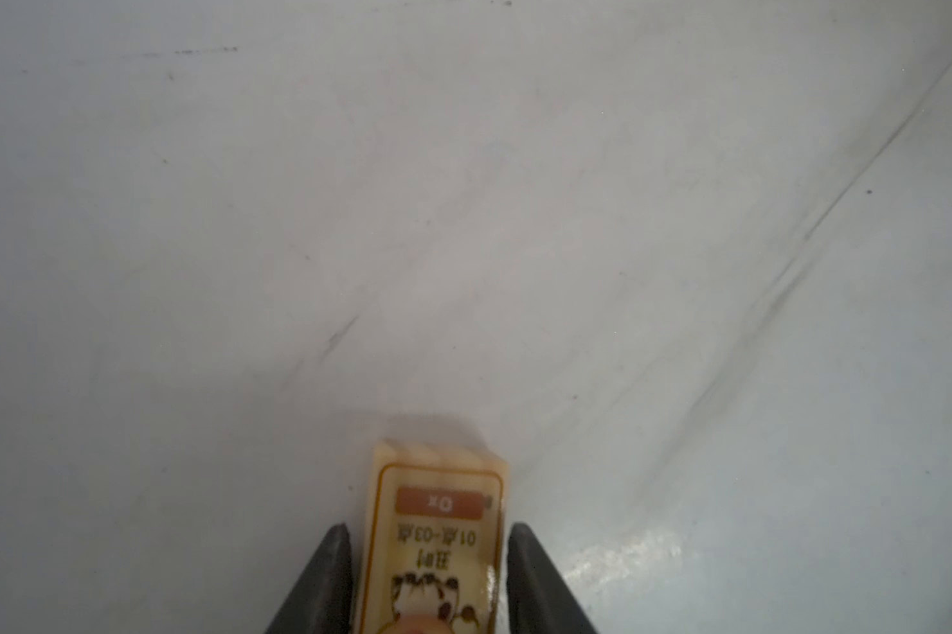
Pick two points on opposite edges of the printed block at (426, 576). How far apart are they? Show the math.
True size ≈ 2.7 cm
Endpoints: (365, 570), (498, 584)
Size in pixels = √((498 − 365)² + (584 − 570)²) = 134 px
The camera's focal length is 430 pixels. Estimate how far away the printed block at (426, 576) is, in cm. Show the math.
Depth = focal length × true size ÷ size in pixels = 430 × 2.7 ÷ 134 = 8.7 cm
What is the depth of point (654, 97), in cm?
11.9
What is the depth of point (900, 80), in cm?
13.3
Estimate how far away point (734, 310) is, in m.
0.116
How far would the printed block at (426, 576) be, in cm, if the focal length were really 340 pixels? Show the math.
Depth = focal length × true size ÷ size in pixels = 340 × 2.7 ÷ 134 = 6.9 cm
